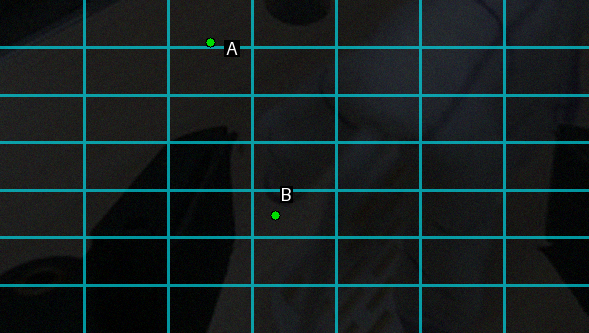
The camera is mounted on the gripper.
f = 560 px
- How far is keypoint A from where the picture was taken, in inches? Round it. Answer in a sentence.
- Keypoint A sits 15 inches from the camera.
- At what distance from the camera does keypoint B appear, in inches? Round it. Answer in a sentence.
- The depth of keypoint B is 13 inches.
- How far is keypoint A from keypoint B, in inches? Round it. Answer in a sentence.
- The estimated distance from keypoint B to keypoint A is 6 inches.
